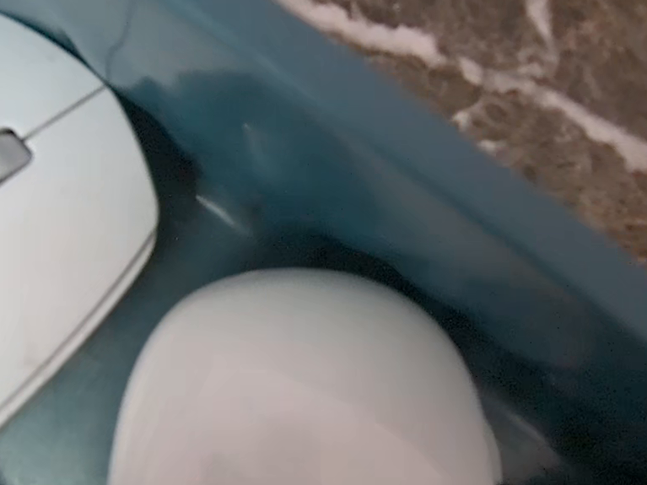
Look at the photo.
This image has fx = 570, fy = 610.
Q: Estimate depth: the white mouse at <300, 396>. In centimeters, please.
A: 7.8 cm.
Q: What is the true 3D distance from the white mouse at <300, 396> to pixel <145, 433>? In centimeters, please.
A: 2.2 cm.
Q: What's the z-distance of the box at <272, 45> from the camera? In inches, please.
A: 1.9 in.
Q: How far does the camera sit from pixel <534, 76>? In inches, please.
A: 4.8 in.
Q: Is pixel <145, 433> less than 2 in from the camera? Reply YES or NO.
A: NO.
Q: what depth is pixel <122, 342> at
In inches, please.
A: 4.3 in.
